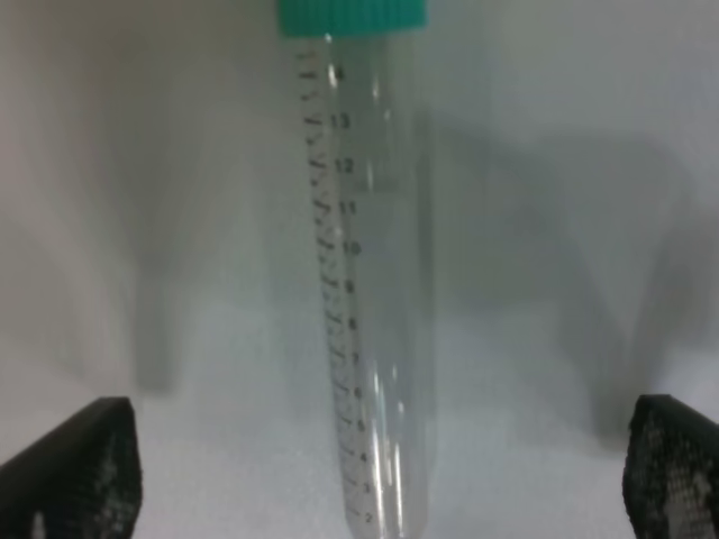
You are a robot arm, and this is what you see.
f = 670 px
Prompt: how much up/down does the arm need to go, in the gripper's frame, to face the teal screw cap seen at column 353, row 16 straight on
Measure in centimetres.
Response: Up 7.1 cm

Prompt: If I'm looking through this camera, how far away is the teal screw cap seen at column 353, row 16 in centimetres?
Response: Roughly 9.1 cm

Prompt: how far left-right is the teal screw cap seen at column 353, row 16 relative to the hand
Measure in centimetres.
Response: Left 0.5 cm

